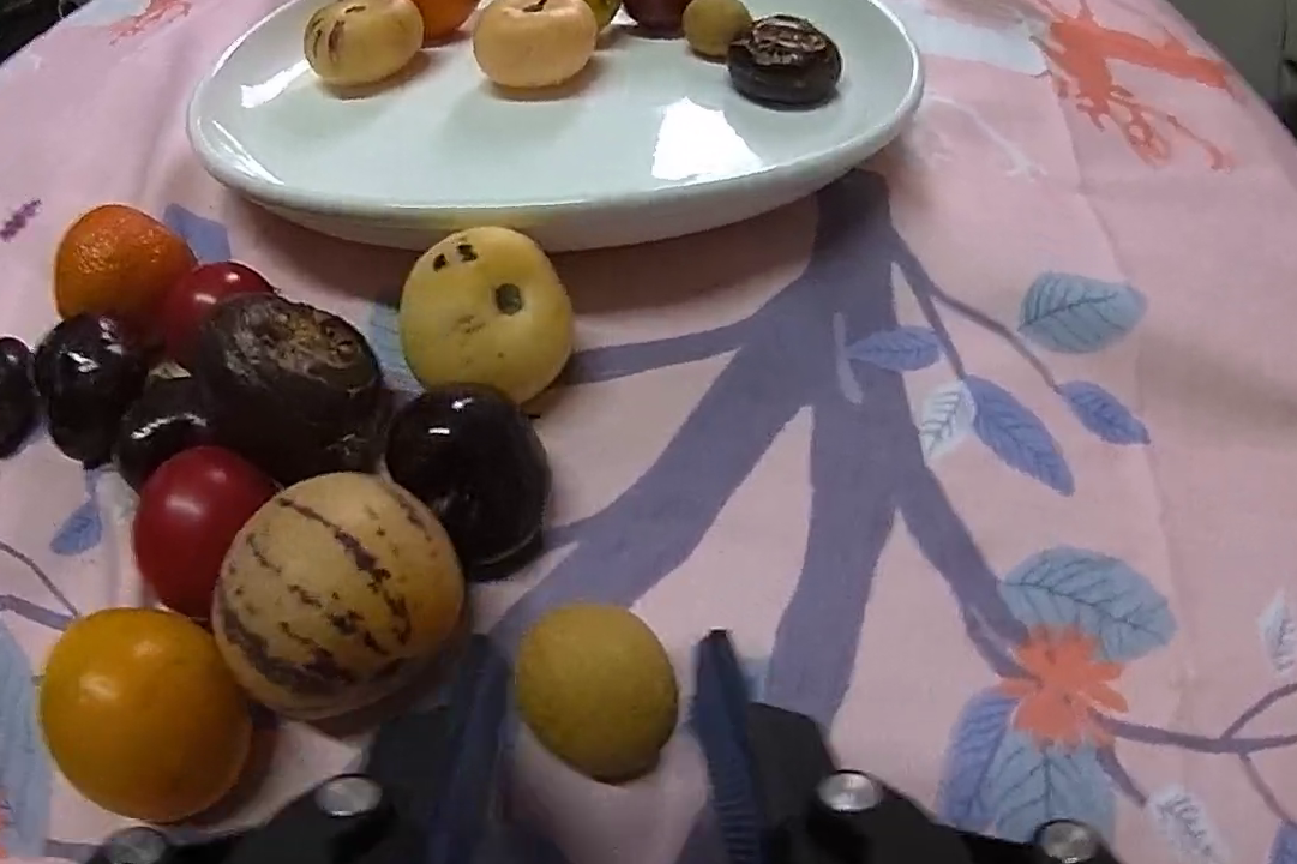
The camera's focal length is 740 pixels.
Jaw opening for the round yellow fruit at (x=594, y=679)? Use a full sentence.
The real width of the round yellow fruit at (x=594, y=679) is roughly 2.9 centimeters.
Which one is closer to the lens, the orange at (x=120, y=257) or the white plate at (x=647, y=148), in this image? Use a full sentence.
Between the orange at (x=120, y=257) and the white plate at (x=647, y=148), the one more in the foreground is the orange.
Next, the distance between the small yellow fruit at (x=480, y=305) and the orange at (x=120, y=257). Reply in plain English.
Straight-line distance, the small yellow fruit at (x=480, y=305) to the orange at (x=120, y=257): 10.3 centimeters.
